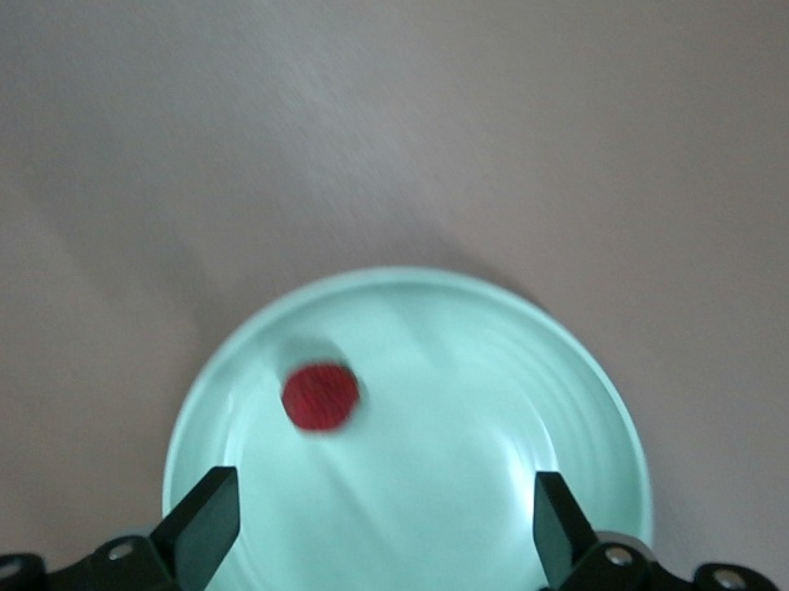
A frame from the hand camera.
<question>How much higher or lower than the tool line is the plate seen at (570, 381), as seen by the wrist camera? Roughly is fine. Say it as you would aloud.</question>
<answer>Up by twenty-eight millimetres</answer>
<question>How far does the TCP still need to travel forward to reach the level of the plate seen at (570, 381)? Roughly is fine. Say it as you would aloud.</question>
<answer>Forty-nine millimetres</answer>
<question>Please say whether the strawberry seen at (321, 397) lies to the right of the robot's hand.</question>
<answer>No</answer>
